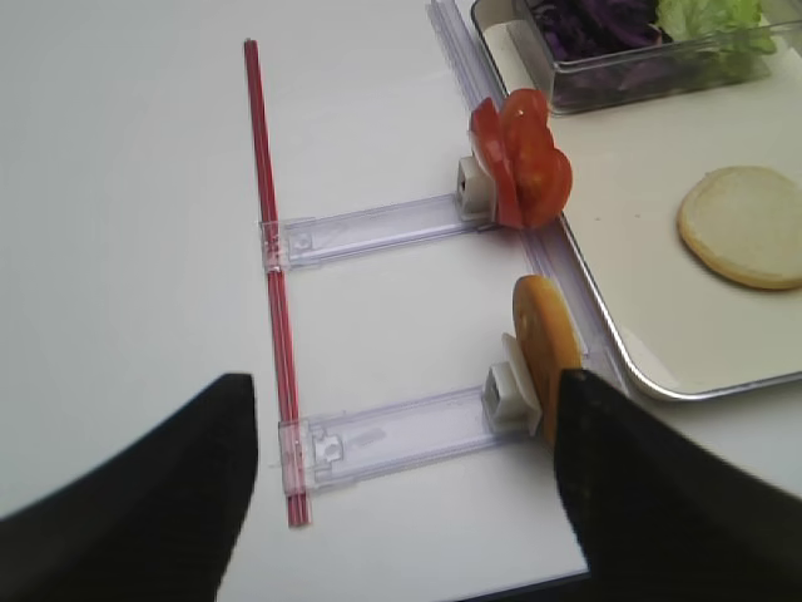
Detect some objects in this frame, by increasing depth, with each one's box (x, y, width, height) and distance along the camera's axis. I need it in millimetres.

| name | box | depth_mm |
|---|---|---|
| white plastic block | [482, 334, 61, 101] | 301 |
| red rod | [244, 40, 67, 487] | 317 |
| white tray | [471, 0, 331, 400] | 358 |
| red tomato slice | [516, 149, 57, 79] | 366 |
| red tomato slice | [470, 98, 54, 130] | 375 |
| red tomato slice | [503, 115, 52, 61] | 378 |
| beige round bun | [678, 167, 124, 123] | 380 |
| red tomato slice | [500, 89, 49, 41] | 384 |
| white plastic block | [456, 156, 39, 65] | 384 |
| clear plastic container | [510, 0, 292, 114] | 438 |
| purple cabbage | [533, 0, 136, 61] | 462 |

